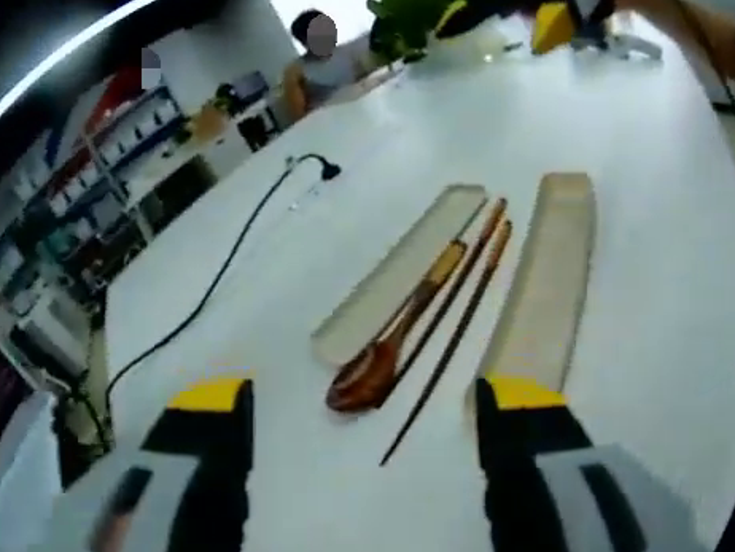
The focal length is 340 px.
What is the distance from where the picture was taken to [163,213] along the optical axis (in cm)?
306.7

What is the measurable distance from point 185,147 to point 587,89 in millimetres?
2933

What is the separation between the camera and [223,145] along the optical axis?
2.434m

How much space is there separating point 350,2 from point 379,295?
344.7cm

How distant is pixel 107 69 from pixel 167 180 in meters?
2.488

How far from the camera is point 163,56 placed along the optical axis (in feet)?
10.916

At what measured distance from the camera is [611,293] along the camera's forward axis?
0.624ft

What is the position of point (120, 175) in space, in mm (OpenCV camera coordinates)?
(-3382, -1242, 3460)

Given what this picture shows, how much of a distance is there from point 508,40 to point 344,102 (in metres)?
0.626

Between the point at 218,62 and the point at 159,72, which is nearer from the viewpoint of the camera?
the point at 159,72

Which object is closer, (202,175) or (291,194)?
(291,194)

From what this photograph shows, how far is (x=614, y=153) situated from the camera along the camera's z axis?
28.0 cm

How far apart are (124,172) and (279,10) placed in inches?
116.83

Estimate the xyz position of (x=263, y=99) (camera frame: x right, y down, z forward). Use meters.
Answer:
(-1.001, -1.649, 2.729)

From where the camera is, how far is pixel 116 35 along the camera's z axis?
2532 millimetres

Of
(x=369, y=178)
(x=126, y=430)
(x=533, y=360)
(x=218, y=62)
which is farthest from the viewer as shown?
(x=218, y=62)

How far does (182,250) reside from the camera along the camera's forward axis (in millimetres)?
646

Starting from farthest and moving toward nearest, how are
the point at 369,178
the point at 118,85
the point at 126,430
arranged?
the point at 118,85
the point at 369,178
the point at 126,430

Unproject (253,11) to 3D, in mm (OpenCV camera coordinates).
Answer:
(-1555, -3471, 3221)

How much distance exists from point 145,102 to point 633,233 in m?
5.135

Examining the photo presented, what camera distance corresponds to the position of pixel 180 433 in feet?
0.243

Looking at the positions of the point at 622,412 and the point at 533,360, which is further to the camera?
the point at 533,360

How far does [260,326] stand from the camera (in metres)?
0.341
